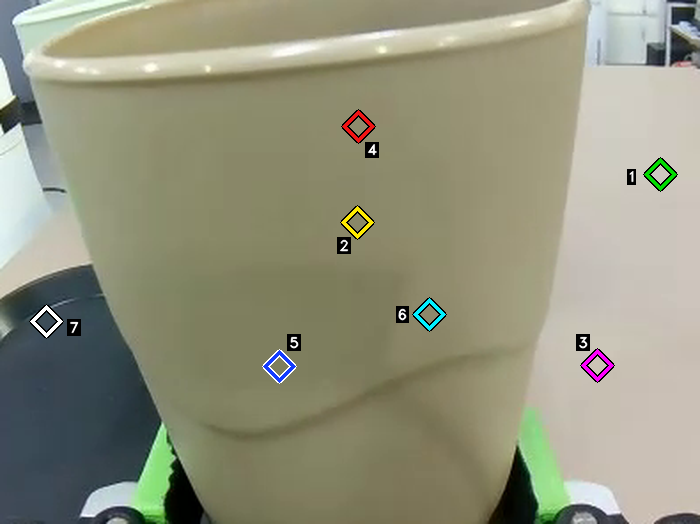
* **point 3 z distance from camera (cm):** 24.5
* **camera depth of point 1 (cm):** 39.0
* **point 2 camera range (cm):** 6.5
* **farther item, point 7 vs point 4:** point 7
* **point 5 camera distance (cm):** 7.6
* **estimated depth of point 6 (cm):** 7.3
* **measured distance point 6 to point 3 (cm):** 19.8
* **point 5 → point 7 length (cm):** 27.3
